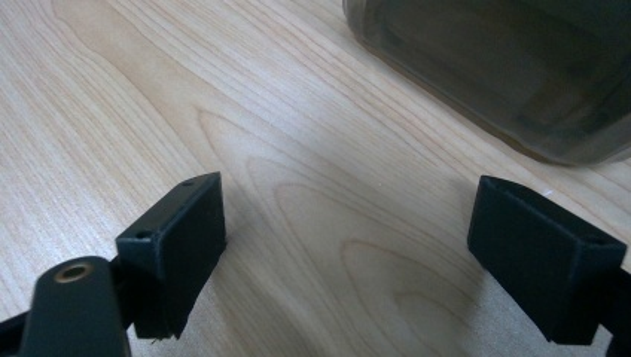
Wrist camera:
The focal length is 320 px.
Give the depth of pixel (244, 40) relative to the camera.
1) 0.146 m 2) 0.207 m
1) 0.146 m
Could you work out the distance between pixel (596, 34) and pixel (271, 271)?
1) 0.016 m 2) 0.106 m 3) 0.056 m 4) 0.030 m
2) 0.106 m
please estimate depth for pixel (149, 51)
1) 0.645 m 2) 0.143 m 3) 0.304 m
2) 0.143 m
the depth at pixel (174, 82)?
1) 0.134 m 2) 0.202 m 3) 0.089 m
1) 0.134 m
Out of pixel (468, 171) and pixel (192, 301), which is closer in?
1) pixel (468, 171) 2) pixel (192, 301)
2) pixel (192, 301)
